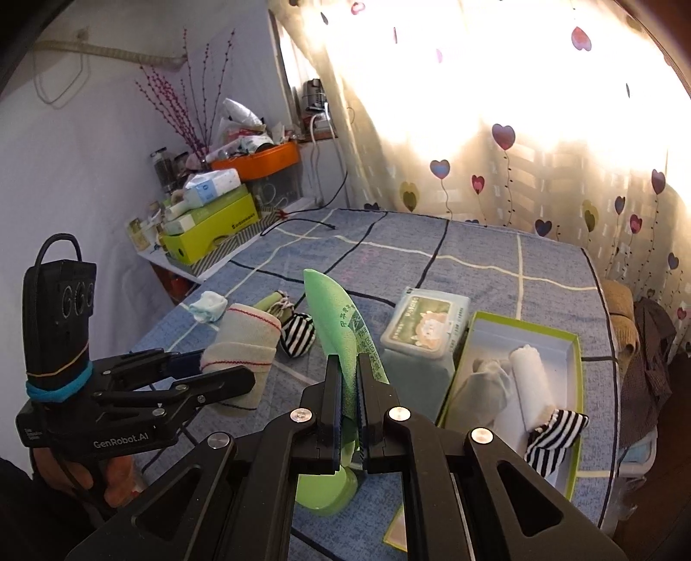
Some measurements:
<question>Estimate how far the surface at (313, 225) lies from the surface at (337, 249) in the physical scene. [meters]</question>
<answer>Best guess: 0.164 meters.</answer>
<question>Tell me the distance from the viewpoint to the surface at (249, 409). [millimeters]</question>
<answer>It's about 158 millimeters away.</answer>
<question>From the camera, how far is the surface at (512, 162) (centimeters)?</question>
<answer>It's roughly 47.6 centimeters from the lens.</answer>
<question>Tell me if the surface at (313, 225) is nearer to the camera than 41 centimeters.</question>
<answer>no</answer>
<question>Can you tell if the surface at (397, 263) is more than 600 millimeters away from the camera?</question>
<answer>no</answer>
